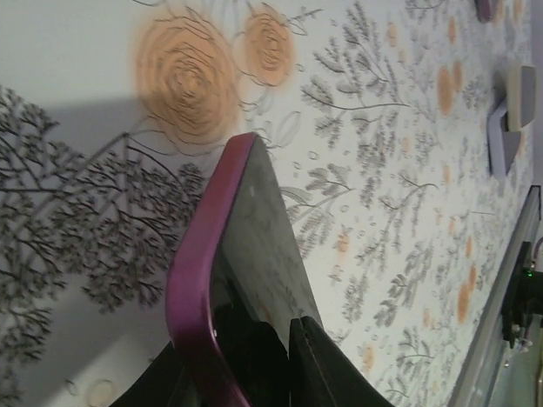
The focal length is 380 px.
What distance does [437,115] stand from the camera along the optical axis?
0.975 ft

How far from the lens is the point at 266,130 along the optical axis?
0.14m

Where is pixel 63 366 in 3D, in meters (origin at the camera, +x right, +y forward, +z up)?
(-0.050, 0.087, -0.039)

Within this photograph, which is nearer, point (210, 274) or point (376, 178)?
point (210, 274)

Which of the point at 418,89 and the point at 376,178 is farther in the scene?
the point at 418,89

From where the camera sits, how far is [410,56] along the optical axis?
24.9 cm

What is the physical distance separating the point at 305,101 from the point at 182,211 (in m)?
0.08

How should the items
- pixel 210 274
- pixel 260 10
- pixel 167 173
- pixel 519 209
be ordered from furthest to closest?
pixel 519 209, pixel 260 10, pixel 167 173, pixel 210 274

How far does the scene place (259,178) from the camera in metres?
0.10

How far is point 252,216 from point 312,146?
84mm

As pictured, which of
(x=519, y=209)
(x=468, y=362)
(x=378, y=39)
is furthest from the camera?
(x=519, y=209)

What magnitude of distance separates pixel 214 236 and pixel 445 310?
318mm

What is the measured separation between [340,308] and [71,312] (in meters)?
0.13

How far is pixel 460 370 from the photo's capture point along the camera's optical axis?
381 millimetres

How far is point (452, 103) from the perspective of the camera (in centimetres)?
32.9

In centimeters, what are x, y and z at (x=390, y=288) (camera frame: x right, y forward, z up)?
(7.3, 23.8, -5.2)

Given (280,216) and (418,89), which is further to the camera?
(418,89)

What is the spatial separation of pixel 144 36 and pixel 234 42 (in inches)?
1.42

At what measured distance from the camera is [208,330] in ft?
0.20

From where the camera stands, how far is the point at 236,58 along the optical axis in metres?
0.13

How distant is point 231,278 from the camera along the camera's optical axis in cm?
7.2

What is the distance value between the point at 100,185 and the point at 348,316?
147 millimetres

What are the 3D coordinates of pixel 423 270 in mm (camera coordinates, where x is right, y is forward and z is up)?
(111, 284, -49)
